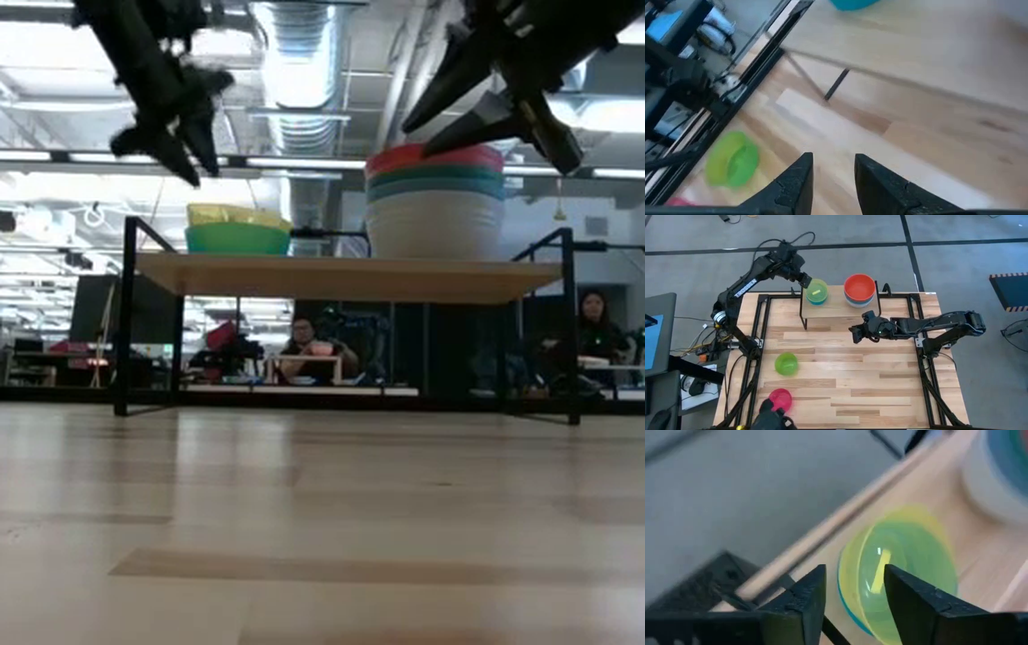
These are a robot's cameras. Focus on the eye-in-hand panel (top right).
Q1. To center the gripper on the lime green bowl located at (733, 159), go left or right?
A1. left

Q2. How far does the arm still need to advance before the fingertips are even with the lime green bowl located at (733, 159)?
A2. 34.9 cm

